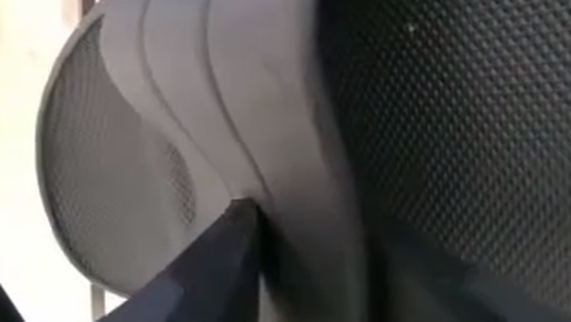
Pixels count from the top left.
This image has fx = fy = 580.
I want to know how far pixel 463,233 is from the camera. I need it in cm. About 11.9 cm.
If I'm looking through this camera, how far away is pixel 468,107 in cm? About 11.3 cm from the camera.
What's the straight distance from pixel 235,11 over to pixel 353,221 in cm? Around 4.0 cm.
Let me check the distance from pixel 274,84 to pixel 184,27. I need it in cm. Around 2.4 cm, point to point.
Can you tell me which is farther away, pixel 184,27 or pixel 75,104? It would be pixel 75,104.
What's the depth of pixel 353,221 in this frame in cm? Around 9.4 cm.
